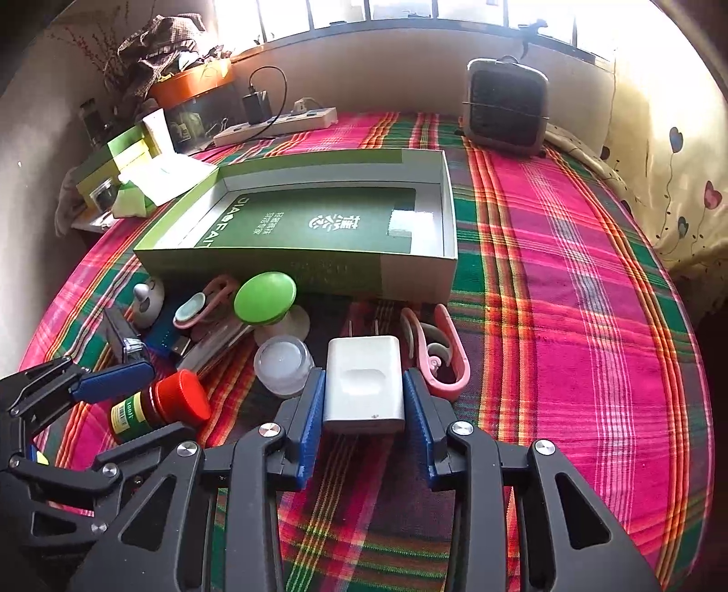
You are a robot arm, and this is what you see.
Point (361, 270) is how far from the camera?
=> Close to 14.6 cm.
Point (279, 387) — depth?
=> It's 12.0 cm away.
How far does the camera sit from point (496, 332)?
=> It's roughly 14.1 cm from the lens.
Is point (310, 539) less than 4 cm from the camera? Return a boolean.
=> false
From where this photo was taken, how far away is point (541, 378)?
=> 12.0 cm from the camera.
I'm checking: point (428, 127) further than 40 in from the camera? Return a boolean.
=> false
